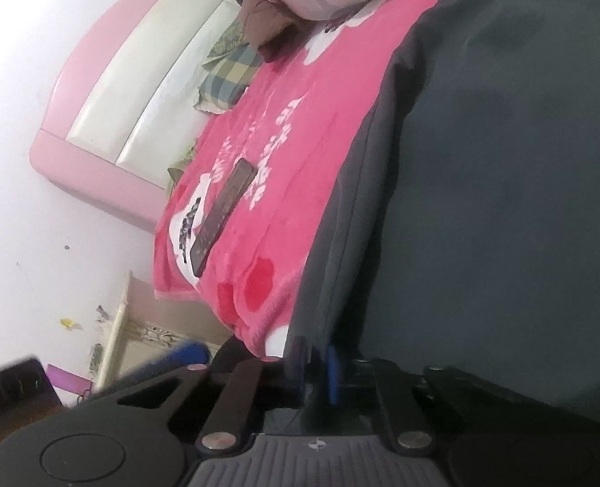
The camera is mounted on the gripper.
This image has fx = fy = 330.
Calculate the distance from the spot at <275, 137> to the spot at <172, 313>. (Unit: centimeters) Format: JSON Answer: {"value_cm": 55.8}
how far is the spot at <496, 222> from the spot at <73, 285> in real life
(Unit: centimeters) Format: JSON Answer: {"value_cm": 112.1}
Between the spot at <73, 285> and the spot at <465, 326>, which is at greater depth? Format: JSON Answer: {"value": "spot at <73, 285>"}
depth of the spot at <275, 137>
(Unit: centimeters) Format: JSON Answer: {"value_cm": 40.3}
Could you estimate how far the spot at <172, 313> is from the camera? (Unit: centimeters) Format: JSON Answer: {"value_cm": 77.8}
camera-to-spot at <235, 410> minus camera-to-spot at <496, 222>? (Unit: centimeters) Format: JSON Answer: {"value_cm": -4.6}
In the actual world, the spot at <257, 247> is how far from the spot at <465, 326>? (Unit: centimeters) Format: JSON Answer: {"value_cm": 20.7}
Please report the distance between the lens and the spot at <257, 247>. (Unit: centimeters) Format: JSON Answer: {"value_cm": 29.0}
